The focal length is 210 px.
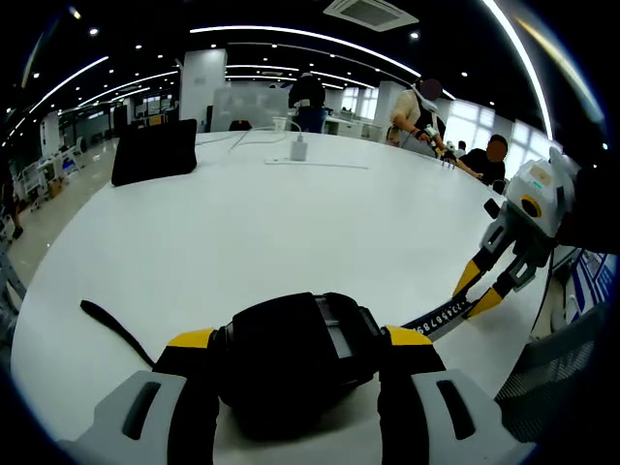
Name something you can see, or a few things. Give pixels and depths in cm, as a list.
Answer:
- case (295, 358): 6.3 cm

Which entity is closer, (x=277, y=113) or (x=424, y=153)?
(x=277, y=113)

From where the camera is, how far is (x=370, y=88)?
16.094ft

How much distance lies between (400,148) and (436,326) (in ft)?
4.559

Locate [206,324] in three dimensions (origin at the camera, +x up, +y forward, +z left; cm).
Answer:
(-7.4, 14.7, 8.2)

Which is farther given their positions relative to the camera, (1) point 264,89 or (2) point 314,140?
(1) point 264,89

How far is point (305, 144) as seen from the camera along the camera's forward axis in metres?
0.495

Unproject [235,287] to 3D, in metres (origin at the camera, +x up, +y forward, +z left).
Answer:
(-0.049, 0.184, 0.066)

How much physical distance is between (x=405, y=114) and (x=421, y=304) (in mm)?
1495

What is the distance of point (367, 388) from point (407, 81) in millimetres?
6628

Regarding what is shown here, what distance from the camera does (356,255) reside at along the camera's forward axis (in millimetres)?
246

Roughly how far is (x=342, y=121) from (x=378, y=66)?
2.957 meters

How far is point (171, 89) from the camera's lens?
3245 millimetres

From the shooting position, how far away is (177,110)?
3489 millimetres

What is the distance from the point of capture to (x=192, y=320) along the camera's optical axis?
0.480 ft

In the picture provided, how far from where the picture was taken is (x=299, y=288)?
7.69 inches

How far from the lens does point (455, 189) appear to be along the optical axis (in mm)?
637

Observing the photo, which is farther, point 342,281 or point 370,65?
point 370,65
